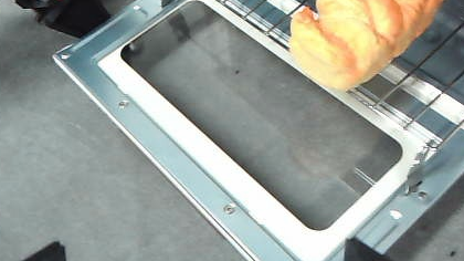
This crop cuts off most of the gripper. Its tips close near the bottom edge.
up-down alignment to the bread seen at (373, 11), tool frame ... 3.5 cm up.
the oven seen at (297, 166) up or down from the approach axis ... Down.
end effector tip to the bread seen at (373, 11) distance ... 21.8 cm.
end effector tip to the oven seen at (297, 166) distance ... 26.9 cm.
